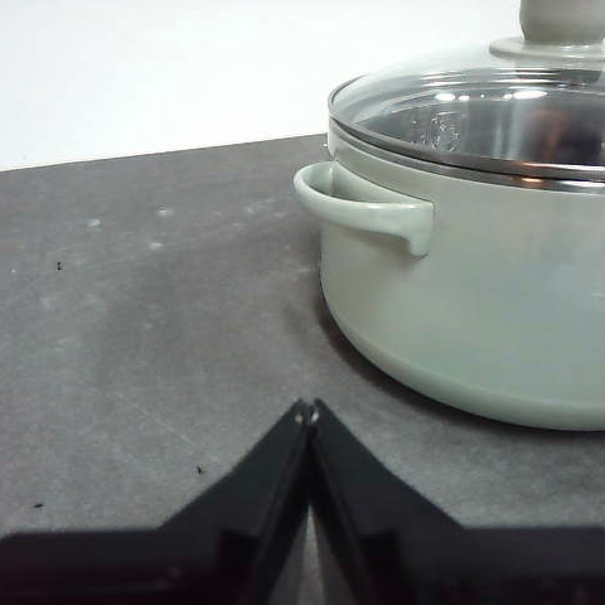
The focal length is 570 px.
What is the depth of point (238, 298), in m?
0.412
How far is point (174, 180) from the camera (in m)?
0.629
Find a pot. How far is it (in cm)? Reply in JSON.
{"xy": [507, 195], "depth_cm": 22.1}
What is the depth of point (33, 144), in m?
0.675
